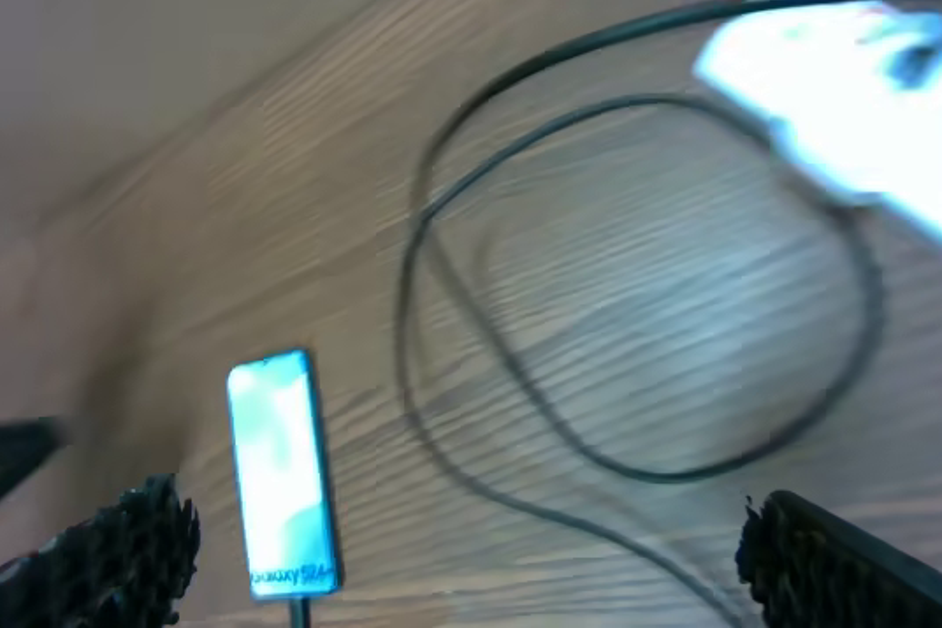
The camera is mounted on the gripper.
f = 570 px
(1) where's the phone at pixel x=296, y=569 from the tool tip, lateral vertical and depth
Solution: Left 12.4 centimeters / down 23.8 centimeters / forward 19.4 centimeters.
